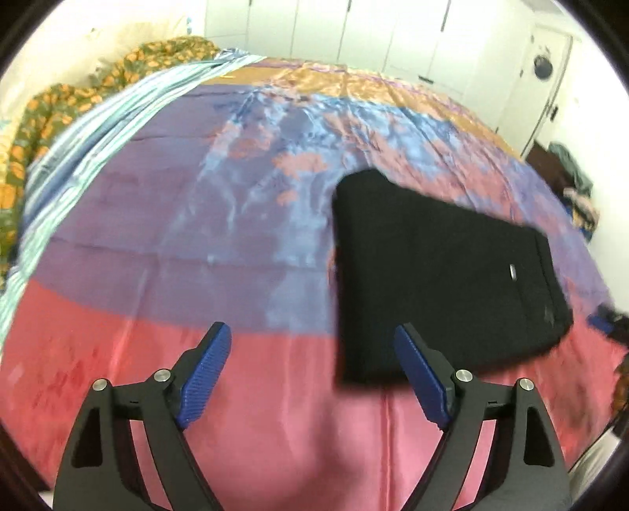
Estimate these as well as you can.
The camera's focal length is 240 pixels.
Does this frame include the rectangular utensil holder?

no

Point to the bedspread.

<195, 197>

